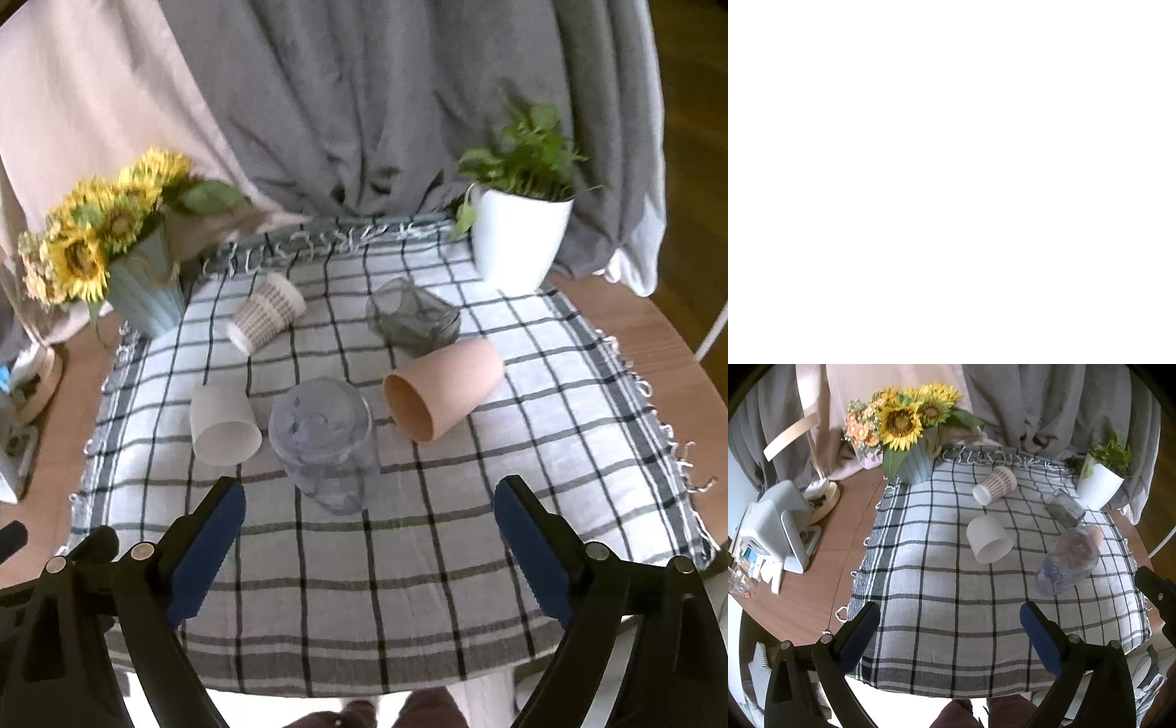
**Question:** How far does the camera sit from the wooden table at (832,555) (centimeters)? Digits only.
**Answer:** 33.2

**Question:** How far does the camera sit from the spot at pixel (883,674) (centimeters)? Digits only.
**Answer:** 20.7

**Question:** How far does the camera sit from the spot at pixel (872,435) (centimeters)? Digits only.
**Answer:** 23.5

**Question:** How far does the camera sit from the spot at pixel (1051,610) (centimeters)? Digits only.
**Answer:** 25.4

**Question:** How far does the camera sit from the spot at pixel (910,676) (centimeters)? Digits only.
**Answer:** 20.8

**Question:** How far does the camera sit from the spot at pixel (1016,544) (centimeters)? Digits only.
**Answer:** 32.8

**Question:** Give the depth of the spot at pixel (1094,521) relative to the camera. In centimeters, please. Digits only.
**Answer:** 36.9

**Question:** From the camera, how far is the spot at pixel (806,506) (centimeters)? Digits only.
**Answer:** 32.9

